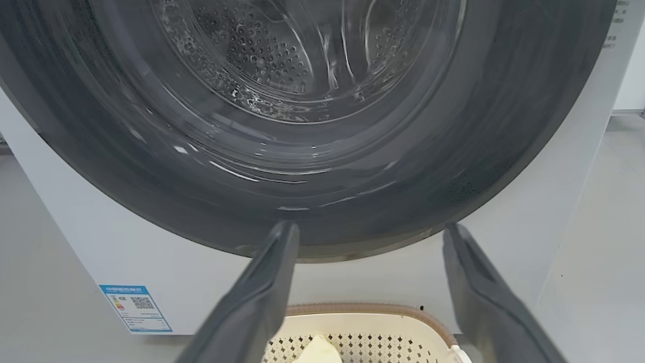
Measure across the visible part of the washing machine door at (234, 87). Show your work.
True size ≈ 45.8 cm
Opposite edges: (2, 87), (583, 87)
Size in the image = 583 - 2 = 581 px
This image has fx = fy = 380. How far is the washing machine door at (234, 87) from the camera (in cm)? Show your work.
Depth = focal length · true size / size in the image = 380 · 45.8 / 581 = 30.0 cm
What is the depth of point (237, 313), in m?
0.077
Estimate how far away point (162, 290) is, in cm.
48.2
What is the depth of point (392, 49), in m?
0.343
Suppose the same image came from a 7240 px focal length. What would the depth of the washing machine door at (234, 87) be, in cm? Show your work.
Depth = focal length · true size / size in the image = 7240 · 45.8 / 581 = 570.7 cm
